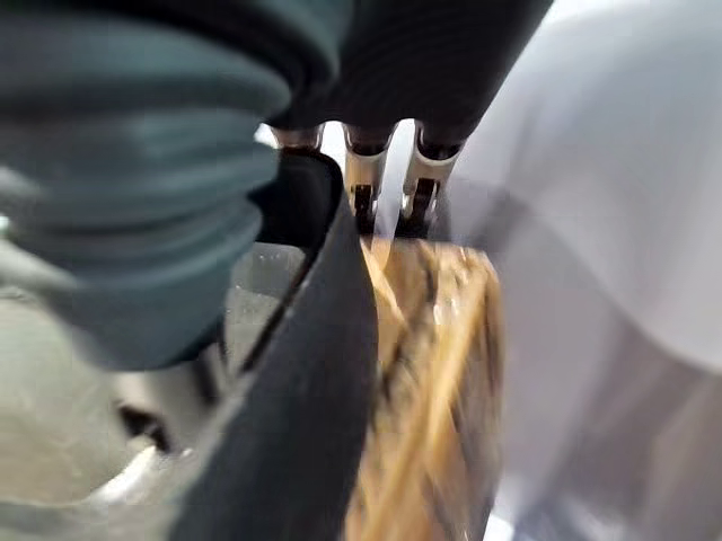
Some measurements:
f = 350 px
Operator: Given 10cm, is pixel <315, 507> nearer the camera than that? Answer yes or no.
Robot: yes
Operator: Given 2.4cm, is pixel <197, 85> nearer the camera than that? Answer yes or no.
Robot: no
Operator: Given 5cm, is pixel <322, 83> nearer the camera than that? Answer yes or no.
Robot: no
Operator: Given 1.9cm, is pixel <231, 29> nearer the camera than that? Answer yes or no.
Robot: no
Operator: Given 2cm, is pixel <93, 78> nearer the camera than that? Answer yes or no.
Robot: no
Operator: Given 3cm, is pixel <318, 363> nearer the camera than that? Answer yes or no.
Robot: no
